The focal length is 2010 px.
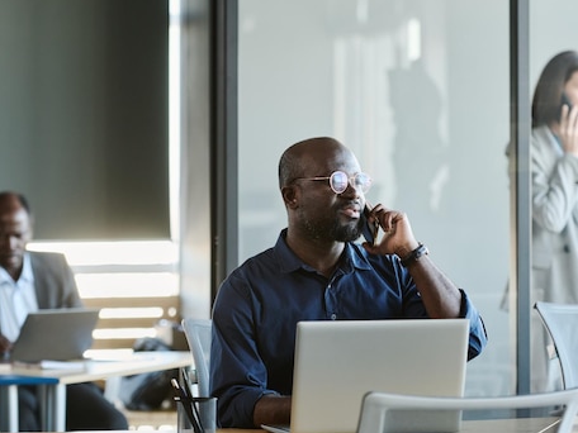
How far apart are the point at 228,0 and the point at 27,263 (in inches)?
87.2

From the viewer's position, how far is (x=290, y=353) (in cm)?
512

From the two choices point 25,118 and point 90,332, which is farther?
point 25,118

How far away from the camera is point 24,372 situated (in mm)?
7553

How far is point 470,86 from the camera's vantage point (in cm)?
796

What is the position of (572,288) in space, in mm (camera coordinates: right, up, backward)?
(1167, -295, -8277)

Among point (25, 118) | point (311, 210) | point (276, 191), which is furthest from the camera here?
point (25, 118)

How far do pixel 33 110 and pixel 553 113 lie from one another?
184 inches

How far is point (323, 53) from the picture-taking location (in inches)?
305

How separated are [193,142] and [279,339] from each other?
7.42 metres

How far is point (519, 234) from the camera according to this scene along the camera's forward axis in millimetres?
7891

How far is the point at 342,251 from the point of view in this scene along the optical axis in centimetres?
536

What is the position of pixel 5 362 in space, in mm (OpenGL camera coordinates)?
(-1111, -574, -7920)

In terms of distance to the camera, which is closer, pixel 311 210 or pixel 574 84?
pixel 311 210

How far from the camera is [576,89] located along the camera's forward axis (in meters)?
8.63

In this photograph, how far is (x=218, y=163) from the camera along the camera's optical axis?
24.9ft

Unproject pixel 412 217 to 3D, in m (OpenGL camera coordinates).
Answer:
(0.48, 0.00, -7.86)

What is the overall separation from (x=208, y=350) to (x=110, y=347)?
7078 millimetres

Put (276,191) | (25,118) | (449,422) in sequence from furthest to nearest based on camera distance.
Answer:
1. (25,118)
2. (276,191)
3. (449,422)

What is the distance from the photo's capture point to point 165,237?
1272cm

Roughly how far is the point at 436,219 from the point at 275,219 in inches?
27.9

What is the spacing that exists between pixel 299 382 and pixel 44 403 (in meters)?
3.78

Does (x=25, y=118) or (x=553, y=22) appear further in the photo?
(x=25, y=118)
